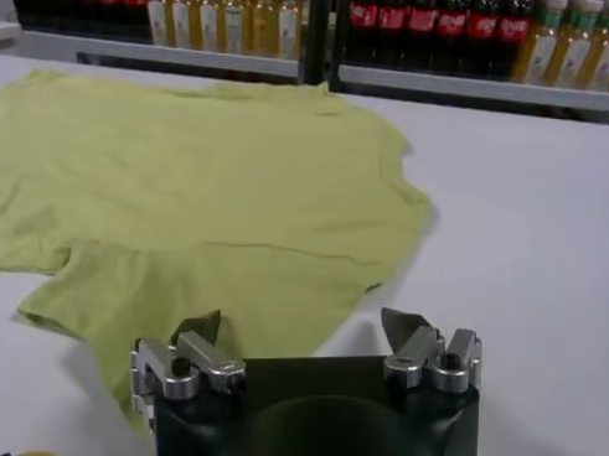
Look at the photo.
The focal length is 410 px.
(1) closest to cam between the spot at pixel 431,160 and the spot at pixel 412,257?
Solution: spot at pixel 412,257
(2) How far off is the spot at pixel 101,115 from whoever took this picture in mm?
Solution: 481
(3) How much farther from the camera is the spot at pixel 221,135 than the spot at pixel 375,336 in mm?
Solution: 214
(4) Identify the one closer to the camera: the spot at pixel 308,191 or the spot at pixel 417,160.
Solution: spot at pixel 308,191
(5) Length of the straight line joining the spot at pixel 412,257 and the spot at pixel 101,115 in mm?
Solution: 397
